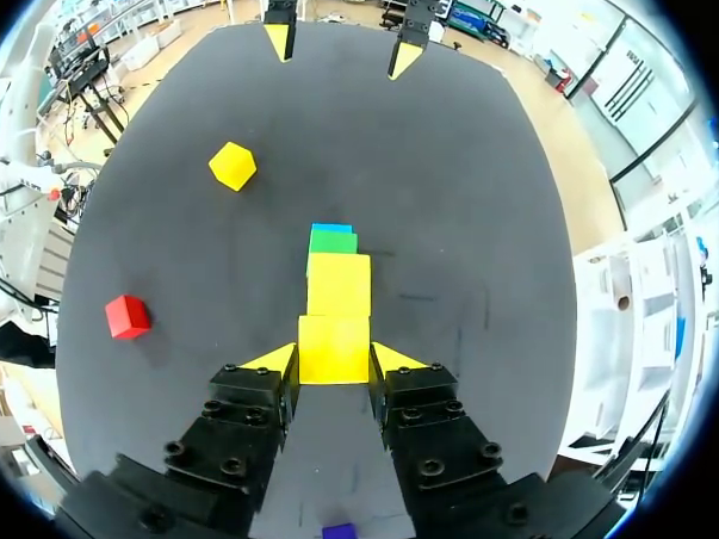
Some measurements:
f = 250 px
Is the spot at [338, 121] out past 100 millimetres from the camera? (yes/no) Yes.
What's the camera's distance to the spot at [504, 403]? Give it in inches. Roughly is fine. 8 inches.
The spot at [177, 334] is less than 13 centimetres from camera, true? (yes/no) No.
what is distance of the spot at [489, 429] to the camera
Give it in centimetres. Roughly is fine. 19 centimetres.
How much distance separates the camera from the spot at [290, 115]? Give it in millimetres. 245 millimetres.
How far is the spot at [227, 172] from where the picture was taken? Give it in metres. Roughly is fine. 0.19 metres.
